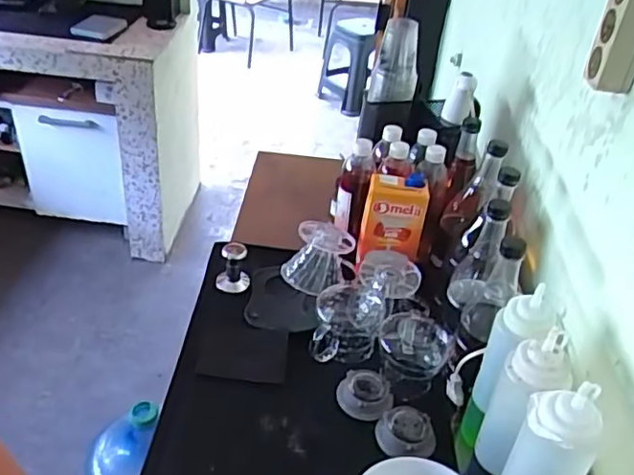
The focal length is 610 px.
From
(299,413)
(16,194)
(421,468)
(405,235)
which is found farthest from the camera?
(16,194)

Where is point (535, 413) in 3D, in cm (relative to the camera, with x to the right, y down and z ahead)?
(22.0, 17.7, 62.2)

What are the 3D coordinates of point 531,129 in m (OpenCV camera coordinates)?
(0.381, -0.192, 1.093)

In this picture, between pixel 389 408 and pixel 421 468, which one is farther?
pixel 389 408

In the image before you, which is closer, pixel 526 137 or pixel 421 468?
pixel 421 468

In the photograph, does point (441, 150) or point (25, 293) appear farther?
point (25, 293)

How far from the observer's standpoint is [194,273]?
241.9 cm

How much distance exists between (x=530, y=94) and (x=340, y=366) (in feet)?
2.058

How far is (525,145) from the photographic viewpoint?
43.18 inches

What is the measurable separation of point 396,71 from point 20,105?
1.638 meters

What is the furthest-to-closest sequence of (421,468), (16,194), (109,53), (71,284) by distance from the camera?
1. (16,194)
2. (71,284)
3. (109,53)
4. (421,468)

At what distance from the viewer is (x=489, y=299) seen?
0.855 metres

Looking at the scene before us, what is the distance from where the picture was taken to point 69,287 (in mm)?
2260

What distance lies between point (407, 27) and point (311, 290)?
0.556m

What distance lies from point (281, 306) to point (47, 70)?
150.6 centimetres

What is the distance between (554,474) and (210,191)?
237.6 cm

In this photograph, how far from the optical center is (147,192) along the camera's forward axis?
2267 mm

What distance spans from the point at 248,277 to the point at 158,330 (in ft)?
3.902

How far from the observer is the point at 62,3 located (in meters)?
2.374

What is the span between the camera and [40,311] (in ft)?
6.926

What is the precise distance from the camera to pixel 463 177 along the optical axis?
1117 mm

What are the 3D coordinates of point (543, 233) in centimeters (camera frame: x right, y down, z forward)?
(37.3, -0.7, 101.4)

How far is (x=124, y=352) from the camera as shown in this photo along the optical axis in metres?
2.011
